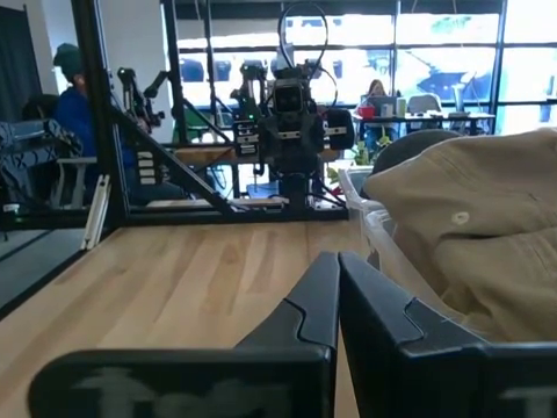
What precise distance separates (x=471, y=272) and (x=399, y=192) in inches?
2.72

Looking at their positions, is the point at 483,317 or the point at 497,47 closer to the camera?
the point at 483,317

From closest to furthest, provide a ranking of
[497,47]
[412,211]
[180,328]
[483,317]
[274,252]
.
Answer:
[483,317] → [412,211] → [180,328] → [274,252] → [497,47]

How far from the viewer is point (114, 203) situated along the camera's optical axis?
76.7 centimetres

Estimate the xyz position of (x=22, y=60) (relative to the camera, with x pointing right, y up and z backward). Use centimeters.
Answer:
(-201.8, 117.4, -313.6)

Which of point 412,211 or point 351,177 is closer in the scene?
point 412,211

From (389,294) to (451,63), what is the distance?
4.61 meters

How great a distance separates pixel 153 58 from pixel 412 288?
346.6cm

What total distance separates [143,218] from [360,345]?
766 millimetres

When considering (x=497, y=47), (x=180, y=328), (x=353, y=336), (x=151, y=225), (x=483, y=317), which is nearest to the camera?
(x=353, y=336)

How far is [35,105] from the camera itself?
2155 mm

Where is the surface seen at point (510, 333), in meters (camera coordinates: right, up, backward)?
(0.095, -0.051, -0.147)

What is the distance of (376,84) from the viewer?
403.0cm

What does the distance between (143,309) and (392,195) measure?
1.228 ft

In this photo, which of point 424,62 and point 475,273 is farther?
point 424,62

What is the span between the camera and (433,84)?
4047 millimetres

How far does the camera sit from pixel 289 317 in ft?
0.22

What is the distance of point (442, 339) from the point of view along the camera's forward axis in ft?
0.19

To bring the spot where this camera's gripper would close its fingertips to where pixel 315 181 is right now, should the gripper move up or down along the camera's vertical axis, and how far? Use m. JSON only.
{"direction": "up", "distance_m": 0.075}

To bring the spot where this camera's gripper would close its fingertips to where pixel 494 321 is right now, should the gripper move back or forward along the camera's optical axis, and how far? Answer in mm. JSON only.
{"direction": "forward", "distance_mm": 43}

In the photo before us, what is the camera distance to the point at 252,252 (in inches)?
24.97

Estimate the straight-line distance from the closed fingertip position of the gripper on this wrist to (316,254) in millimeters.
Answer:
506

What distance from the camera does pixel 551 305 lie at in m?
0.14

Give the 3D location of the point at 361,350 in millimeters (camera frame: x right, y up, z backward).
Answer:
(18, -31, -81)

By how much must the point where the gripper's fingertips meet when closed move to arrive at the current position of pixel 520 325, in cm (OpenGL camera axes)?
(7.8, -2.8, -3.5)

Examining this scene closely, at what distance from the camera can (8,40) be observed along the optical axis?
303.6 cm

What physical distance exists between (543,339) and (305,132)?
479mm
